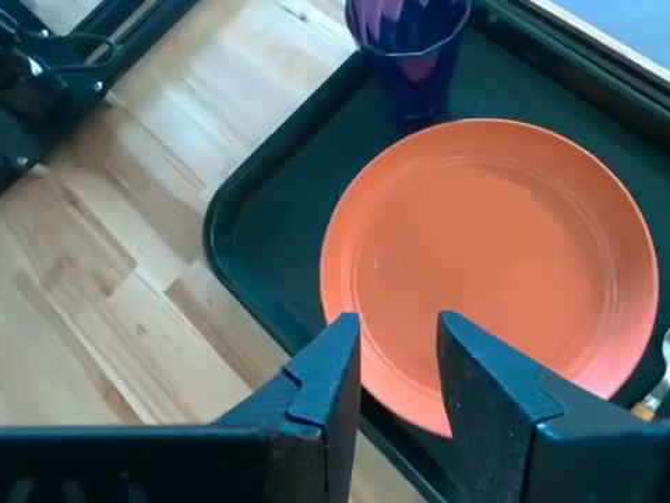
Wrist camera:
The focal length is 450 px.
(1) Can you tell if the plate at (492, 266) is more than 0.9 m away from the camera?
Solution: nope
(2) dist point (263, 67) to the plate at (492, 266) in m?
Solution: Roughly 0.304 m in a straight line.
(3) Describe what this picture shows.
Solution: A robot gripper is held over an orange plate on a dark green tray, with a blue cup and part of a utensil nearby, on a light wooden surface.
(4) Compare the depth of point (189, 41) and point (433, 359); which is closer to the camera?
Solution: The nearer one is point (433, 359).
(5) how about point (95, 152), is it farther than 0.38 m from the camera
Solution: yep
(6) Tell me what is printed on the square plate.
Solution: The plate is round and plain.
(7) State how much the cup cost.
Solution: Can't tell from a photo.
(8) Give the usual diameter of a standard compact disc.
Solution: A standard compact disc is 12 centimeters across.
